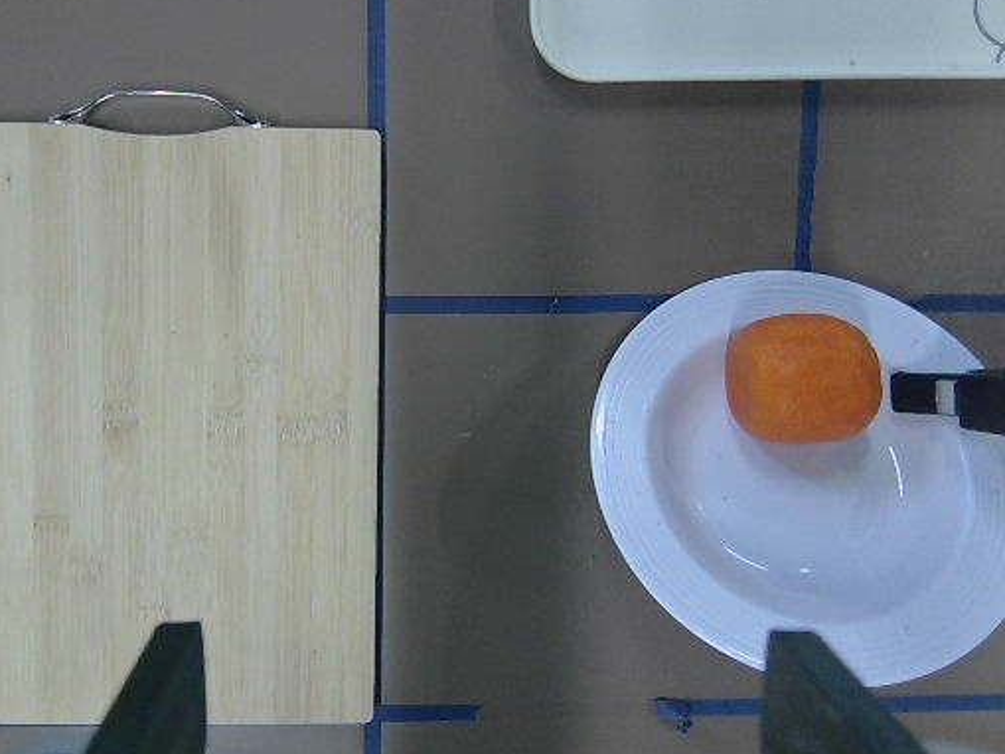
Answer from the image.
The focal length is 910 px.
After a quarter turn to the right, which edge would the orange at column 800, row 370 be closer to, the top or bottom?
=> Bottom.
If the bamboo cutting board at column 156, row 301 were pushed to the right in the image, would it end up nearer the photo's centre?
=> Yes.
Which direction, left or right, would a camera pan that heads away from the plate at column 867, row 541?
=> Left.
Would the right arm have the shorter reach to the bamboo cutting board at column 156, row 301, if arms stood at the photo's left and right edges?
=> No.
